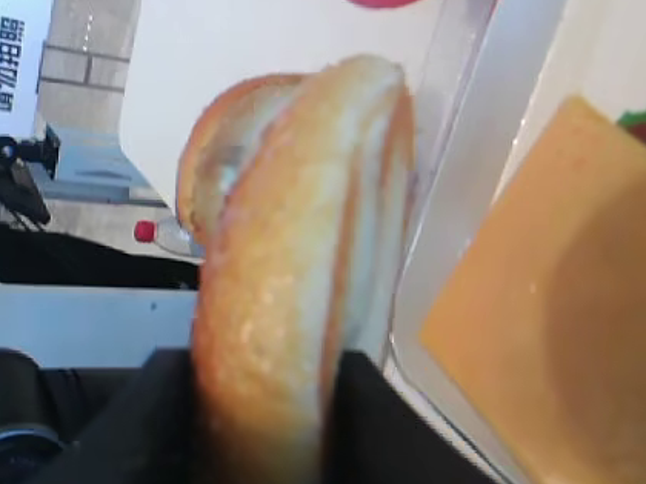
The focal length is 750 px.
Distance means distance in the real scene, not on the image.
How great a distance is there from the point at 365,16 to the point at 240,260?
307mm

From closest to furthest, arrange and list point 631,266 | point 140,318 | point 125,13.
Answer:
point 631,266, point 140,318, point 125,13

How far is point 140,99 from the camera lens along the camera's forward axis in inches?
25.04

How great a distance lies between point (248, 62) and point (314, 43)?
0.254 ft

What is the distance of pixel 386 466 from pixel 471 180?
21.5cm

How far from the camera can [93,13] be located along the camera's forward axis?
2.709 m

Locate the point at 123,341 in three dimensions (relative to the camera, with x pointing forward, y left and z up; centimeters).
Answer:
(91.3, 24.7, -12.4)

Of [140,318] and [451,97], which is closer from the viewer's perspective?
[451,97]

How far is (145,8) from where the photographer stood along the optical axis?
64.3cm

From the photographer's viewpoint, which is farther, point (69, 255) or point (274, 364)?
point (69, 255)

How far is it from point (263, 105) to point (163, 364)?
0.668 feet

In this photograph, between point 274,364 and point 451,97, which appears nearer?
point 274,364

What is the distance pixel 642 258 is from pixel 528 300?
3.5 centimetres

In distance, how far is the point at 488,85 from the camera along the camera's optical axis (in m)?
0.278

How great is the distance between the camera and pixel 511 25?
27.1cm

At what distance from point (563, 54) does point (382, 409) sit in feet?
0.691

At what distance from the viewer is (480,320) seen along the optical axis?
225 mm

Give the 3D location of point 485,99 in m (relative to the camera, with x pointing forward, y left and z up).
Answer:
(0.279, -0.058, 0.052)

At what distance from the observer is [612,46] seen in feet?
0.851

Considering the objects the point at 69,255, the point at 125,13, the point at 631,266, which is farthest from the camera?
the point at 125,13

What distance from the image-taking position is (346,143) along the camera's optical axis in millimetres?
100

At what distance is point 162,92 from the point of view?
23.52 inches

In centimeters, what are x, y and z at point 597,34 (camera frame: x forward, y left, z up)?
(26.4, -9.2, 7.0)
